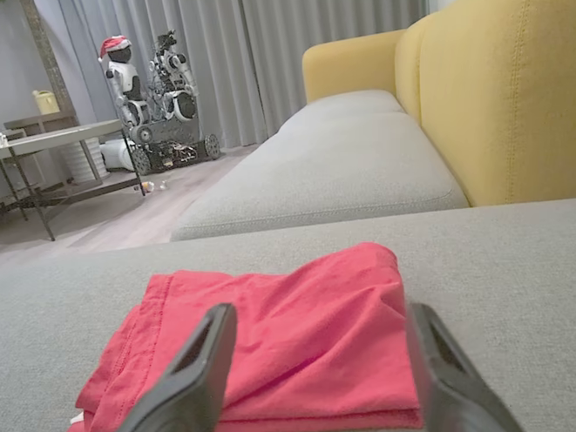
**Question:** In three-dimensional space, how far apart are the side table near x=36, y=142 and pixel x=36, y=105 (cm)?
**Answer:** 158.7 centimetres.

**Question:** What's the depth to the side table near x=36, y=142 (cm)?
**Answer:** 210.7 centimetres.

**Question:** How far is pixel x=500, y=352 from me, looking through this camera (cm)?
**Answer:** 25.5 centimetres.

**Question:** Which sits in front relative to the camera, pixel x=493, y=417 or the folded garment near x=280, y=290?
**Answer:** Pixel x=493, y=417.

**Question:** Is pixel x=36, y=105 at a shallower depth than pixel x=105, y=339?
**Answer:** No.

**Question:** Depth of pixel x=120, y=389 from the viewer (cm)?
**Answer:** 25.7 centimetres.

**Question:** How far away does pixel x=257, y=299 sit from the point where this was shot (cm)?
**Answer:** 30.9 centimetres.

